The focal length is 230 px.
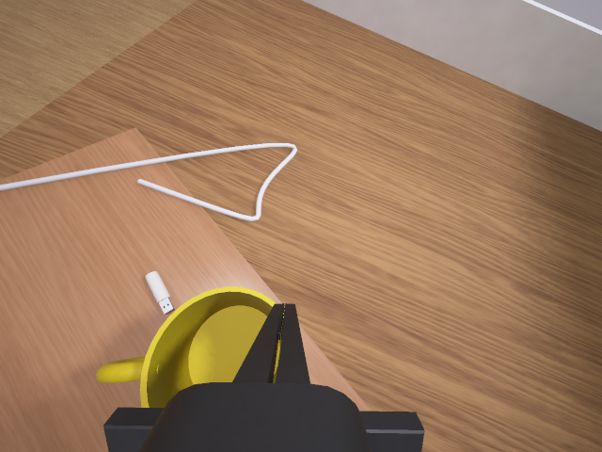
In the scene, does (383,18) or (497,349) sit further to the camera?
(383,18)

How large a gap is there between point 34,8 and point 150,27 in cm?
59.4

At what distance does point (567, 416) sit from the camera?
0.786 feet

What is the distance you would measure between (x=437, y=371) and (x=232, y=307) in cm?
21.5

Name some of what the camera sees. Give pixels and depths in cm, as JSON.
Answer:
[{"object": "mug", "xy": [198, 348], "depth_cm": 20.2}, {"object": "plug", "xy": [160, 292], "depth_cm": 20.8}]

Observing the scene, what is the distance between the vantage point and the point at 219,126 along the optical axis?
0.313 meters

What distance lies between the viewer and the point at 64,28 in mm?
1288

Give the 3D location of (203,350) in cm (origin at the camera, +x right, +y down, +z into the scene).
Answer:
(-8.5, 10.8, 20.2)

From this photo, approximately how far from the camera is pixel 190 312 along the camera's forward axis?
0.152 meters

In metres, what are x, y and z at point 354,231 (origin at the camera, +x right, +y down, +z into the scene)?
(0.065, 0.006, 0.284)

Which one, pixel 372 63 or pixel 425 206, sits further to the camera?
pixel 372 63

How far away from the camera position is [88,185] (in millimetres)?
247

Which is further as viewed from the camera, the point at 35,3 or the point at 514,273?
the point at 35,3

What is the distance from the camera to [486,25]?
42.7 cm

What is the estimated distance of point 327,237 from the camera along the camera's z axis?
0.898 ft

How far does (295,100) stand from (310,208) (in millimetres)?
191

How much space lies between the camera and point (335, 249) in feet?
0.885

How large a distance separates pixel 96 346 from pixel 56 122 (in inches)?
10.24
